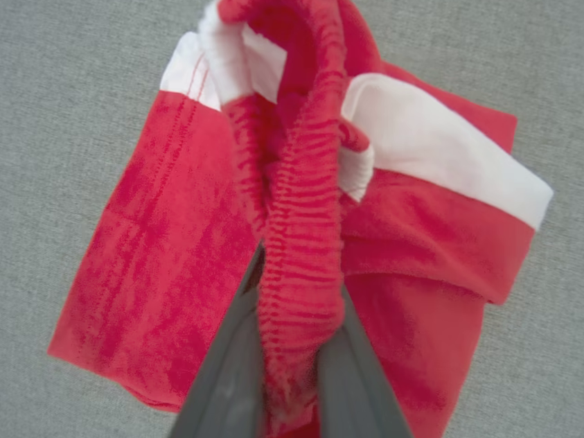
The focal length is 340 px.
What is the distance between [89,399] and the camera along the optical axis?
18.0 centimetres

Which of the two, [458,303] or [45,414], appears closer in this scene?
[458,303]

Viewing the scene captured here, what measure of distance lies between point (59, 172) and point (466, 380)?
0.223m

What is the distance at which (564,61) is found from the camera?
0.511 ft

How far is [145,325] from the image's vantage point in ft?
0.526

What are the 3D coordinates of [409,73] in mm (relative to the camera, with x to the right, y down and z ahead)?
(56, -70, 158)

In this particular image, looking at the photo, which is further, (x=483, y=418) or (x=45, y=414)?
(x=45, y=414)

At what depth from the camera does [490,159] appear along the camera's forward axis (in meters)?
0.146

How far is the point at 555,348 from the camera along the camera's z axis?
0.158 metres

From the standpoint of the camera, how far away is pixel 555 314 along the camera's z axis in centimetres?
15.7

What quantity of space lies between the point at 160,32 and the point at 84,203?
0.092 m

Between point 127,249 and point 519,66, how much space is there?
207 millimetres

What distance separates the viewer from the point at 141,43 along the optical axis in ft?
0.540

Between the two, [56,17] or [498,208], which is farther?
[56,17]

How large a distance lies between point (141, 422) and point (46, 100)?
0.171 m

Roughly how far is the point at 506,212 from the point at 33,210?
22.6 centimetres

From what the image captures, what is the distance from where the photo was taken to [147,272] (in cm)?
16.0

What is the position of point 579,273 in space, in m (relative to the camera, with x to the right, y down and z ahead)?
(0.137, 0.026, 0.156)

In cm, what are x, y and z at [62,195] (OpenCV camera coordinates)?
(-11.4, -1.2, 17.0)

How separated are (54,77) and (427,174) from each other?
18.7 cm

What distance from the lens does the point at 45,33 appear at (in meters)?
0.168
